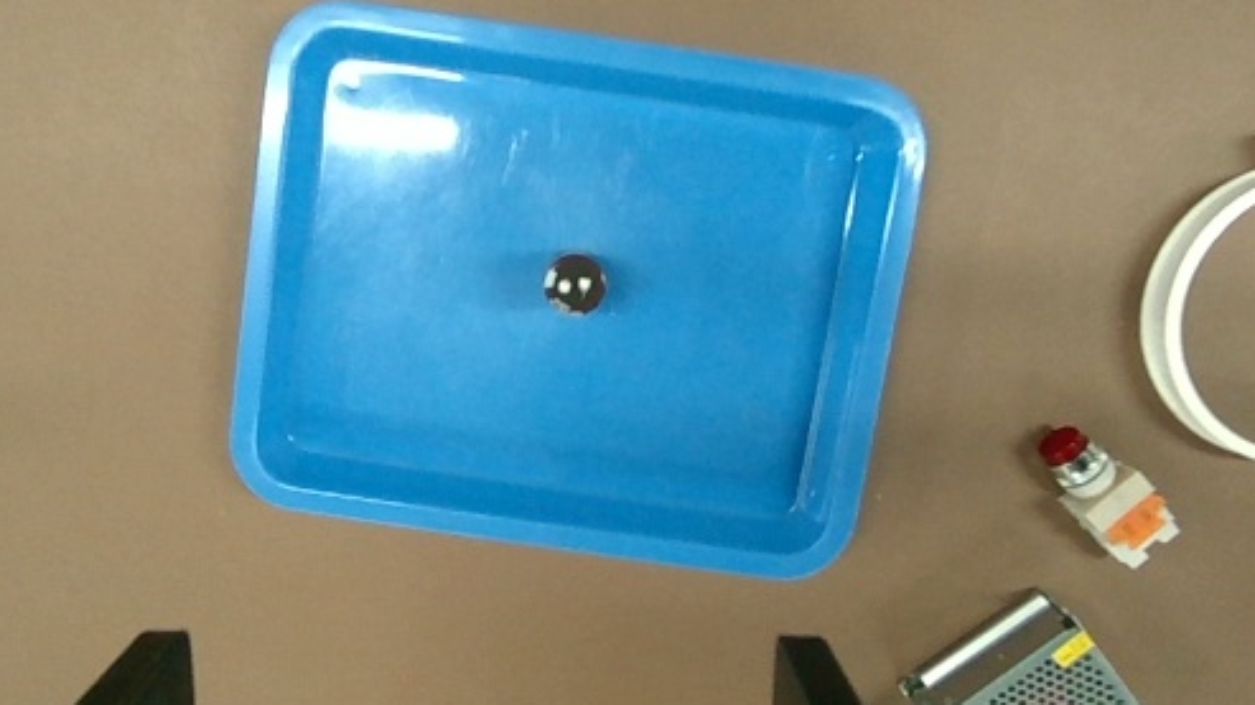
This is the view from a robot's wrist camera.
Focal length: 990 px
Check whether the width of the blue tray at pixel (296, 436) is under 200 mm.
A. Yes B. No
B.
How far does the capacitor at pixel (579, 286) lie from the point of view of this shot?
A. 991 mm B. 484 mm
B.
